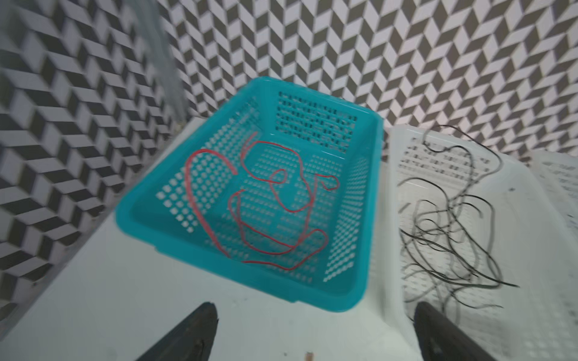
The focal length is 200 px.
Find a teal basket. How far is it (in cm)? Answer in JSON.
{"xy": [332, 131], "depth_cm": 44.7}
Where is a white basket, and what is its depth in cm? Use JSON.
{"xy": [530, 330], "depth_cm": 29.8}
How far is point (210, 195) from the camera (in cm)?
33.9
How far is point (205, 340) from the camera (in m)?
0.08
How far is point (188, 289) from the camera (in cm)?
26.7
